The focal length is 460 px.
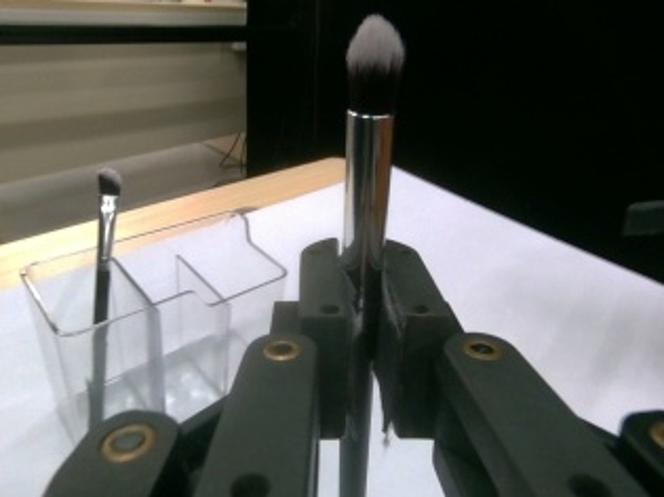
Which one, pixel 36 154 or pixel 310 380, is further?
pixel 36 154

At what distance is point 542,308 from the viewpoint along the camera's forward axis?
43.5 cm

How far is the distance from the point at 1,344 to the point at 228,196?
0.318m

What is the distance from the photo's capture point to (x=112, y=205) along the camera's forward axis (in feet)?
0.776

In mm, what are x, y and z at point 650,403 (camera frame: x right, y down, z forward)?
(239, 117, 351)

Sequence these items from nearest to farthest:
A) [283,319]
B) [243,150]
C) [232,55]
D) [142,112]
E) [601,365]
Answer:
[283,319] < [601,365] < [142,112] < [232,55] < [243,150]

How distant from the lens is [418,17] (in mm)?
1129

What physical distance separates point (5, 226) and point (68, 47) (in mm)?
625

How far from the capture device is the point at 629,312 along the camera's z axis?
0.450 meters

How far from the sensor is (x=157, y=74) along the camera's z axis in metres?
1.511

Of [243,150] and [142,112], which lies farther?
[243,150]

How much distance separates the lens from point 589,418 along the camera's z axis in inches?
12.96

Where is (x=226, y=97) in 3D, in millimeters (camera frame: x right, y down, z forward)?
(-415, -592, 1778)

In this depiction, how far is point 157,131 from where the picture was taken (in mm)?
1610

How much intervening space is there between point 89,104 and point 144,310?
1.431m

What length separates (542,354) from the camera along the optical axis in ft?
1.244

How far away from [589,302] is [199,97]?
1.560 metres
